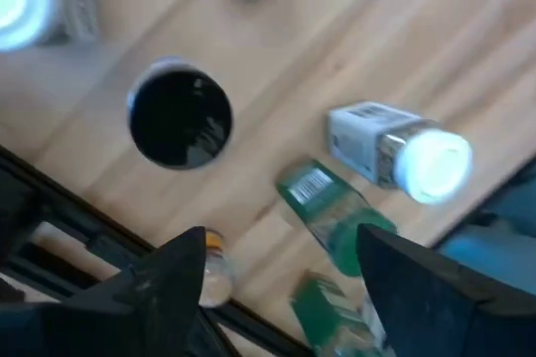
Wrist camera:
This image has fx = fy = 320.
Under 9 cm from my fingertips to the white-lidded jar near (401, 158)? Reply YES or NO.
NO
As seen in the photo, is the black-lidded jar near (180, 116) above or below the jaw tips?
above
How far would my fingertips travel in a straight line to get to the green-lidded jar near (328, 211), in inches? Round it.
4
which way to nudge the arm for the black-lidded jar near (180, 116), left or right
left
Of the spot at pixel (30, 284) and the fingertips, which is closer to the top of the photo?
the fingertips
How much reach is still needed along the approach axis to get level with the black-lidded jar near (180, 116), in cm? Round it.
4
